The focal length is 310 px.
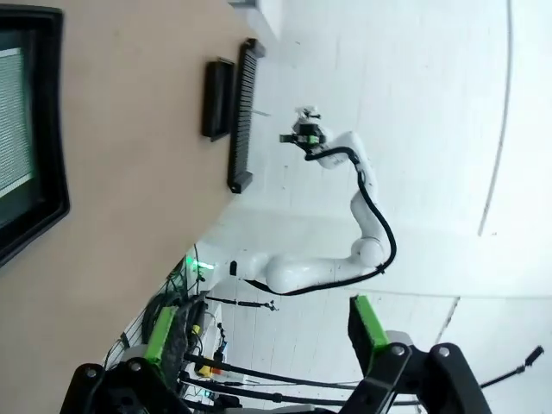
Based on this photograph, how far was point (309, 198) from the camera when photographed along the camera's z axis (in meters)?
2.196

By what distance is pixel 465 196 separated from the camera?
6.589 ft

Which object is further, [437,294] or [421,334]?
[421,334]

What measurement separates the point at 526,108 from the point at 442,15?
0.936 m

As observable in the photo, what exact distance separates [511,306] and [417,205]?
143.8cm

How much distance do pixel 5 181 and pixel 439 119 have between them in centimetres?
226.7

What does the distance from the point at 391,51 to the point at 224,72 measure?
1633 millimetres

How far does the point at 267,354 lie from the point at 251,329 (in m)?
0.339

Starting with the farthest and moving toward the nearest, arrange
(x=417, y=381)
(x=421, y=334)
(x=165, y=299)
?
(x=421, y=334), (x=165, y=299), (x=417, y=381)

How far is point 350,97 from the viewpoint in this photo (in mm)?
1959

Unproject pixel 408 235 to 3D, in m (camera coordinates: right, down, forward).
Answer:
(0.971, 0.180, 2.128)

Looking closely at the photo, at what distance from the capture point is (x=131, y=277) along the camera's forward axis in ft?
1.458

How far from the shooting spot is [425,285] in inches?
86.87

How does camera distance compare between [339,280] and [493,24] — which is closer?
[339,280]

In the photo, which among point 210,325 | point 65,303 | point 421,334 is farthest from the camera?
point 421,334

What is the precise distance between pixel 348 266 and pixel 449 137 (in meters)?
1.449

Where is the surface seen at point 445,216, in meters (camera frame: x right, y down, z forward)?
(1.267, 0.037, 2.083)

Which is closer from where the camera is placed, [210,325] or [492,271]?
[210,325]

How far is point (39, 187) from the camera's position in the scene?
233 mm

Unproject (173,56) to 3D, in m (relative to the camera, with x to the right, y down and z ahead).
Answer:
(-0.169, -0.258, 0.458)

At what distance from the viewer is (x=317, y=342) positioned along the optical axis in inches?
102.33

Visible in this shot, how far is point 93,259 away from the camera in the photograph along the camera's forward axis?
343 millimetres

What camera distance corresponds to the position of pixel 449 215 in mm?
2073
